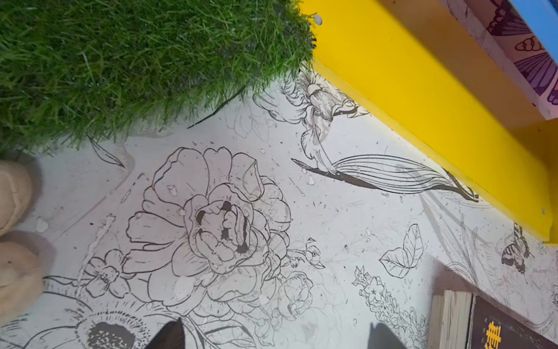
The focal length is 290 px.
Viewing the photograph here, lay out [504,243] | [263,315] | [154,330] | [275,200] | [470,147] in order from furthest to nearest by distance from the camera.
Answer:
1. [504,243]
2. [470,147]
3. [275,200]
4. [263,315]
5. [154,330]

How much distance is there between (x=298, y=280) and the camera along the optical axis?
21.9 cm

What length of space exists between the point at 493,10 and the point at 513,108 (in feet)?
0.526

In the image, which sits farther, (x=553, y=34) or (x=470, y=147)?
(x=470, y=147)

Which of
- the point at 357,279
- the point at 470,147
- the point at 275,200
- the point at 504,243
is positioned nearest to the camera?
the point at 275,200

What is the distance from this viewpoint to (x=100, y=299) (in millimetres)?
156

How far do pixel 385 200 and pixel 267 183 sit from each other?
0.127 meters

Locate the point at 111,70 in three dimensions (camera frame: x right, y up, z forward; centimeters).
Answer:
(-8.6, 5.0, 15.0)

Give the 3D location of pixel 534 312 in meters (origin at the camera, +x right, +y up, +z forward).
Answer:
(0.335, -0.169, 0.392)

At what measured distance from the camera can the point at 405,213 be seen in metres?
0.295

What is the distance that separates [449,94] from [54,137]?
38.6 cm

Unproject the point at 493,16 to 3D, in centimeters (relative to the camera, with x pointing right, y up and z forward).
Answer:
(35.2, 24.2, 48.4)

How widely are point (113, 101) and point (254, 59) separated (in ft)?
0.279

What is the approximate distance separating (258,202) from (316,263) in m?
0.065

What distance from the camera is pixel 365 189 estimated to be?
0.271 meters

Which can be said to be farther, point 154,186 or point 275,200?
point 275,200

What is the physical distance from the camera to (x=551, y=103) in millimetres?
582

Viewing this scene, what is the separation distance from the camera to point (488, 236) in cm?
36.8

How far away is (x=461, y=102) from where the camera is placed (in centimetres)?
36.7

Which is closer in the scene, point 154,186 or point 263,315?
point 154,186

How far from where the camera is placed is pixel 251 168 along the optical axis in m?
0.215

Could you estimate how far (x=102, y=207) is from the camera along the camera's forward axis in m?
0.164

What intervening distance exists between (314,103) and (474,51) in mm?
297
